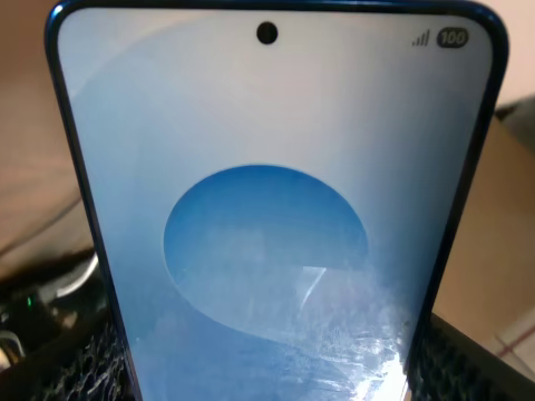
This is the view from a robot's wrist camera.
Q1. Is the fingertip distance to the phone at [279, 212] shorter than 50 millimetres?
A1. Yep.

